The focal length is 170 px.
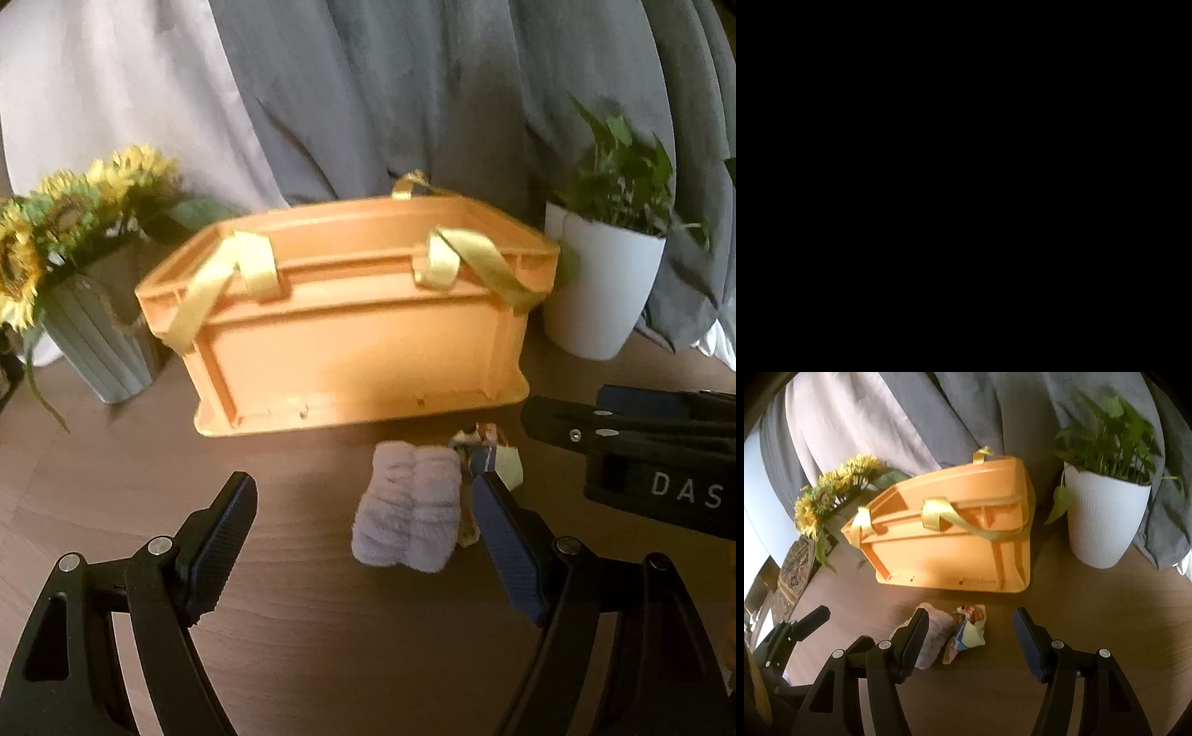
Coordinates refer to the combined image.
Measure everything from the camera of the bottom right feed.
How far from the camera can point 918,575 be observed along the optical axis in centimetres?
28.4

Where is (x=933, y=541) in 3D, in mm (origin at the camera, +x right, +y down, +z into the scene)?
(-45, -28, 210)

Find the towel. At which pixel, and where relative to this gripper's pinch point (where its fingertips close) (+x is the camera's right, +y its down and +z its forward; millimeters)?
[937, 635], offset (-37, 40, 45)

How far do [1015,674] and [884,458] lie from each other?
0.505 m

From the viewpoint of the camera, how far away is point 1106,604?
182 mm

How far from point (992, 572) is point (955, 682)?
0.151 m

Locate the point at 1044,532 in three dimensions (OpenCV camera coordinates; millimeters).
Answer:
(147, -64, 317)

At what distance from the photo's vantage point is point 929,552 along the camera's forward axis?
22.9 cm

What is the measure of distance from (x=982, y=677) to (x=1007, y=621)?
0.078 meters

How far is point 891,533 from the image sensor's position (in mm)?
209

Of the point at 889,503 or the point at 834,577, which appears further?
the point at 834,577

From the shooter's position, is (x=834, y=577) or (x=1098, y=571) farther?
(x=834, y=577)

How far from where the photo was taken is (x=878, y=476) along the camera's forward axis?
13.61 inches

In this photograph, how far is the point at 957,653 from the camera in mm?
195

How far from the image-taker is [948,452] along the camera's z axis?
1.034 feet

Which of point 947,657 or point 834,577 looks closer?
point 947,657

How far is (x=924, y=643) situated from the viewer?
0.545ft

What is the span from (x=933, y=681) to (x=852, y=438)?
594mm
